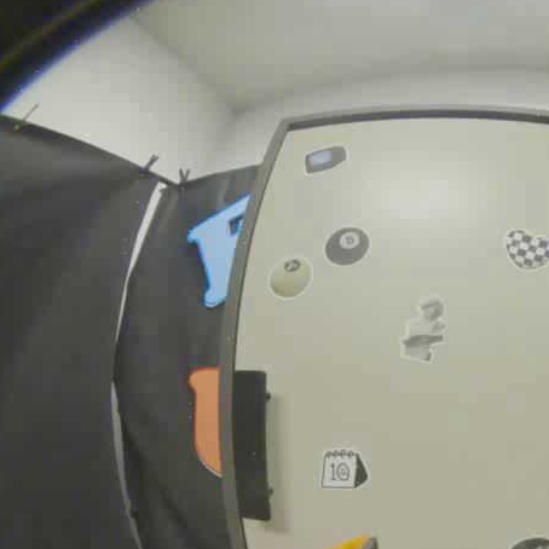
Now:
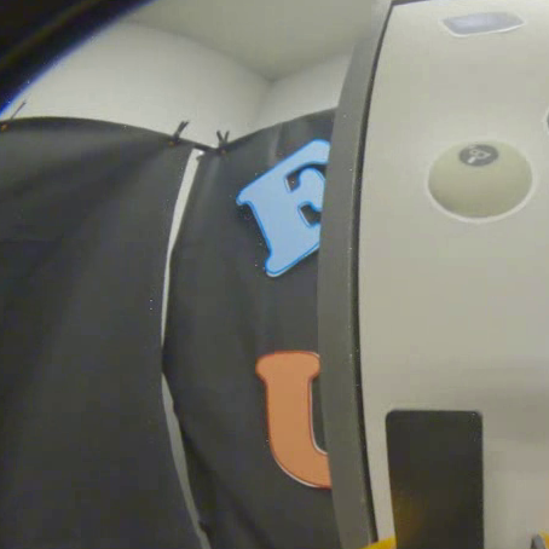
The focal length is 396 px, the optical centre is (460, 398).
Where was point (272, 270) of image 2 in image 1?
[209, 301]
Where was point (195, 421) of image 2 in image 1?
[135, 420]
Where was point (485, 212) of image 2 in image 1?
[290, 294]
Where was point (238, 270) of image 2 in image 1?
[182, 298]
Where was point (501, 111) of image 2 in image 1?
[307, 239]
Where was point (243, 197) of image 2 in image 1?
[193, 235]
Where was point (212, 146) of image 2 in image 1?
[174, 182]
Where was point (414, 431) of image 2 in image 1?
[242, 381]
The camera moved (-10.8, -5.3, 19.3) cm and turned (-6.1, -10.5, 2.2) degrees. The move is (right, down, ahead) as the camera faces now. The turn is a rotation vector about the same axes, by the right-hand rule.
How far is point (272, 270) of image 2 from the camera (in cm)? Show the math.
Match in image 1: (209, 301)
Lens distortion: too large to triangulate
Estimated depth ≈ 70.3 cm
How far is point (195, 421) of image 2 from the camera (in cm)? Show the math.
Match in image 1: (135, 420)
Lens distortion: too large to triangulate
Estimated depth ≈ 73.7 cm
